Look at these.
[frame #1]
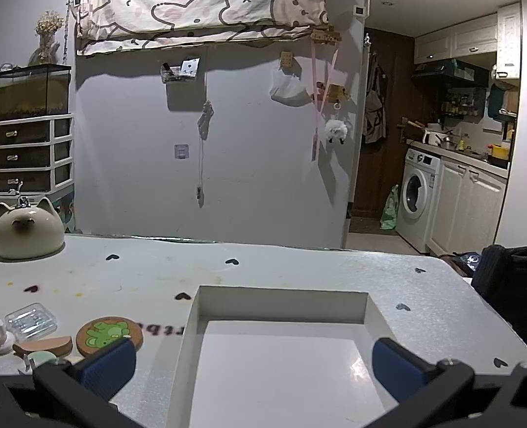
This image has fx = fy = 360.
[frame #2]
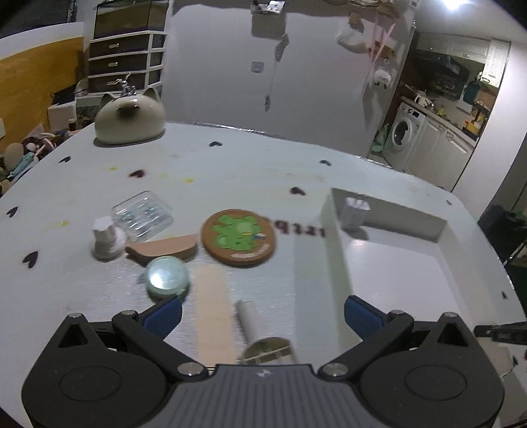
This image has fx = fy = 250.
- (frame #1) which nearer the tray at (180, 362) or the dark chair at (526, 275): the tray
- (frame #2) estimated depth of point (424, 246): 0.39 m
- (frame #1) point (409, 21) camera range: 2.65 m
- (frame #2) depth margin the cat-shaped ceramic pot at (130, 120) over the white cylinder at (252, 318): 0.20 m
